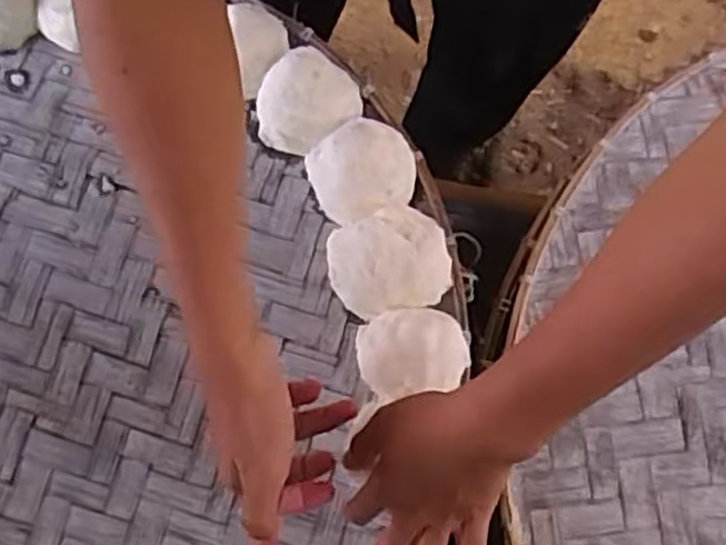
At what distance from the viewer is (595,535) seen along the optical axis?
0.612 meters

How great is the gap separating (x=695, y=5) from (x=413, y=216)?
0.948 m

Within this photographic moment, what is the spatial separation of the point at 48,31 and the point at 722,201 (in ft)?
1.910

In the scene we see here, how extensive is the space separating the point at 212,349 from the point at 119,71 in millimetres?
164

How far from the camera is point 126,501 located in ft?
2.117

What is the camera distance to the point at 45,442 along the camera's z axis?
2.147ft

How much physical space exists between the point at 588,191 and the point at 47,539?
51.7cm

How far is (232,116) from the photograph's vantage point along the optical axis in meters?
0.467

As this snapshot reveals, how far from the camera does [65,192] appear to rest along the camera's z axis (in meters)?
0.688

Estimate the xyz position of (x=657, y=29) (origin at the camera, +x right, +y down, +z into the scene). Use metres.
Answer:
(0.484, -0.399, 1.290)

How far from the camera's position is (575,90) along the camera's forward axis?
1.307m

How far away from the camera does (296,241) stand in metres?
0.672

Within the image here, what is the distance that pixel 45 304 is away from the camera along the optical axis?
0.669m

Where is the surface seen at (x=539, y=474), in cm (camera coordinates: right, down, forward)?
(13.6, 15.5, 61.5)

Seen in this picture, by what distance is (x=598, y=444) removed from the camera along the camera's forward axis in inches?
24.39

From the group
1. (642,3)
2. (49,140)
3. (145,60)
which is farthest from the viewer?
(642,3)

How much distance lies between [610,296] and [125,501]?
1.400 ft

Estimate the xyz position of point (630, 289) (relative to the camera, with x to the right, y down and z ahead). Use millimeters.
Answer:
(139, 9, 410)

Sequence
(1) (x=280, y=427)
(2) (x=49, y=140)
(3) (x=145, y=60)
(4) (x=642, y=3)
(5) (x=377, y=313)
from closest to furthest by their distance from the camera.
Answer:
(3) (x=145, y=60)
(1) (x=280, y=427)
(5) (x=377, y=313)
(2) (x=49, y=140)
(4) (x=642, y=3)

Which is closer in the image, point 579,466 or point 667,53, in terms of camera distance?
point 579,466

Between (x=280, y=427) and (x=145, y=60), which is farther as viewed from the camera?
(x=280, y=427)

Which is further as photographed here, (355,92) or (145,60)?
(355,92)

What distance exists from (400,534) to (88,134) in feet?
1.399
